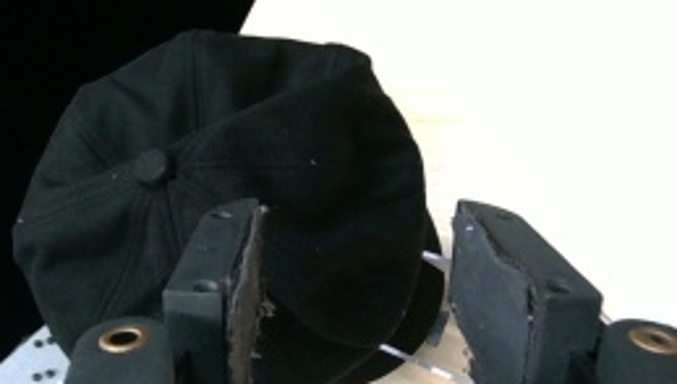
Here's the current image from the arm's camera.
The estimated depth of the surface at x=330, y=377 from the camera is 0.290 meters.
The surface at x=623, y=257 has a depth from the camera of 0.356 meters.
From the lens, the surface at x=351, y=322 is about 0.279 meters away.
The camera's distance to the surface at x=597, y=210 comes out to 0.376 meters.
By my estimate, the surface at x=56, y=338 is 0.281 meters from the camera.
